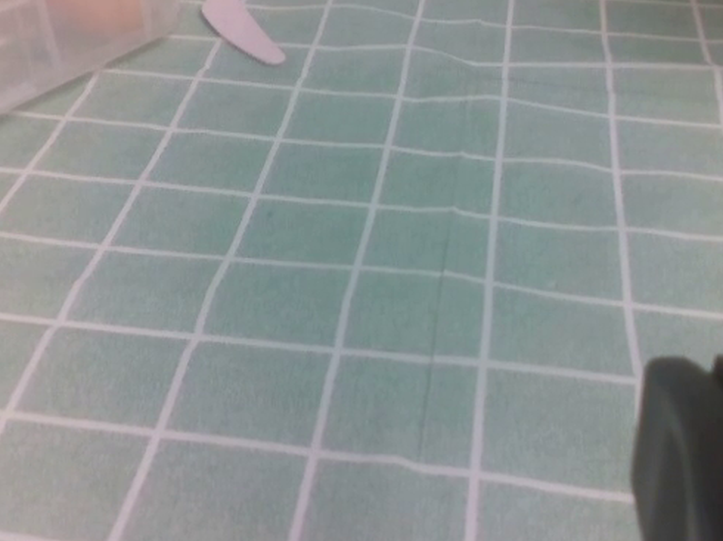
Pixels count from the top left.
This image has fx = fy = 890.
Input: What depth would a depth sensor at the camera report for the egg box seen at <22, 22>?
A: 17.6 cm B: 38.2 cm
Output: B
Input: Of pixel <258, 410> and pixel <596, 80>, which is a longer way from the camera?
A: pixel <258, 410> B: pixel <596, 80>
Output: B
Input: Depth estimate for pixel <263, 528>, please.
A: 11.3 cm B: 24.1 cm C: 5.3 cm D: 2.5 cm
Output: B
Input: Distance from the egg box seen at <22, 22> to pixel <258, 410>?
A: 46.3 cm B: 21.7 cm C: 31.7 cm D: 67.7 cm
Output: B
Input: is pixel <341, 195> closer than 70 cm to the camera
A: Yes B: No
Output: A
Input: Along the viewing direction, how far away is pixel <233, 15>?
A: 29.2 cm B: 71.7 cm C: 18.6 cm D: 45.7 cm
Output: D
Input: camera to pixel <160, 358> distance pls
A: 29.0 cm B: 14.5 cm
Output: A
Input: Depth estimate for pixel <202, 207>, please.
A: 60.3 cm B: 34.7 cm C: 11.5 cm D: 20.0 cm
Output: B
